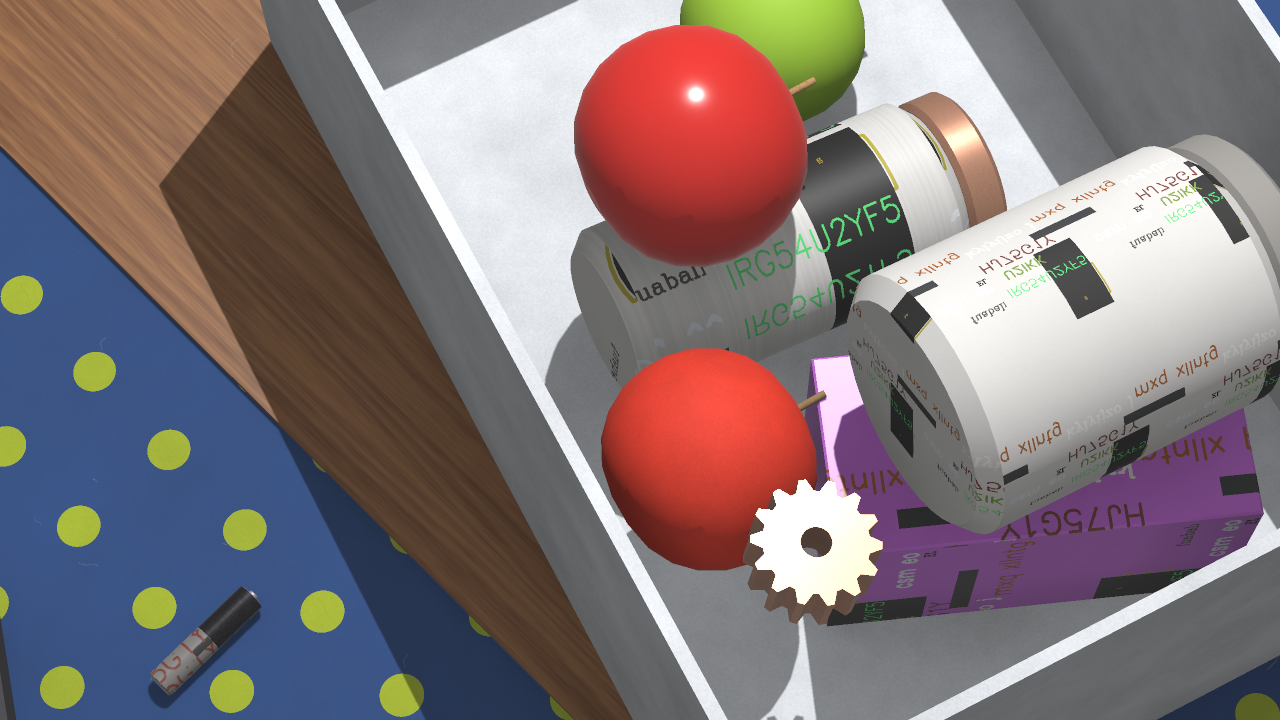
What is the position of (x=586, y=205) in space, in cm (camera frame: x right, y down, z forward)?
(-2.0, -5.7, 110.1)

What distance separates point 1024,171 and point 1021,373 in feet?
0.746

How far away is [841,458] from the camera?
98.0 centimetres

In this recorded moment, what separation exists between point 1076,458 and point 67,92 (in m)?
0.429

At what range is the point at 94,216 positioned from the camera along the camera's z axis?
1.105 m

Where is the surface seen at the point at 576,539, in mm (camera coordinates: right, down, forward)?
(-20, 57, 952)

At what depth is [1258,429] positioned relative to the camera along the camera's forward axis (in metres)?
1.065

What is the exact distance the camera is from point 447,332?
102.4 centimetres

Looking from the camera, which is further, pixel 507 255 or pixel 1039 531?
pixel 507 255

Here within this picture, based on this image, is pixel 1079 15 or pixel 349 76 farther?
pixel 1079 15

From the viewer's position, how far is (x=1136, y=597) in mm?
1042

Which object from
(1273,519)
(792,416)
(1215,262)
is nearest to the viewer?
(1215,262)

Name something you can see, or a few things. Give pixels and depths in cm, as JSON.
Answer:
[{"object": "jar", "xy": [1074, 331], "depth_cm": 89.6}]

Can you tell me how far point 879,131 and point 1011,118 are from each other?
0.091 meters

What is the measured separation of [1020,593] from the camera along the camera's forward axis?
40.41 inches

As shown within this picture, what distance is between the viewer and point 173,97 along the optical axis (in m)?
1.123

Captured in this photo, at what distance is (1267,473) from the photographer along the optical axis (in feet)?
3.474

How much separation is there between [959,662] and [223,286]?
11.76 inches
